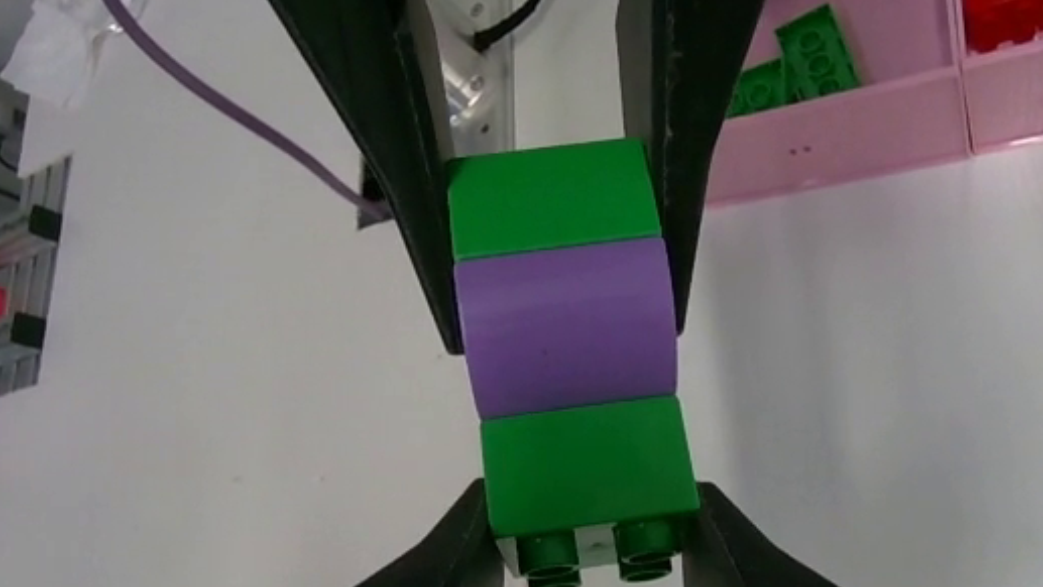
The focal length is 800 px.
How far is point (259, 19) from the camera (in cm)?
67.5
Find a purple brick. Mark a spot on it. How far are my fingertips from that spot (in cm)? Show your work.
Where the fingertips would meet: at (594, 504), depth ≈ 14.9 cm
Purple brick: at (569, 327), depth ≈ 11.9 cm
Forward = object depth − fingertip depth = 11.9 − 14.9 = -3.0 cm
Right of the fingertips ≈ -0.3 cm
Down from the fingertips ≈ -3.1 cm
Total distance = √(forward² + right² + down²) = √((-3.0)² + (-0.3)² + (-3.1)²) = 4.3 cm
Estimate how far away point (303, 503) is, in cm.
51.9
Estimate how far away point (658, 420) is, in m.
0.125
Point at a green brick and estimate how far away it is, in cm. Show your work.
Pixel: (569, 196)
Opposite edges: (451, 210), (651, 185)
Size in pixels = √((651 − 451)² + (210 − 185)²) = 202 px
Actual size ≈ 3.1 cm
Distance from the camera = focal length × actual size / size in pixels = 800 × 3.1 / 202 = 12.3 cm
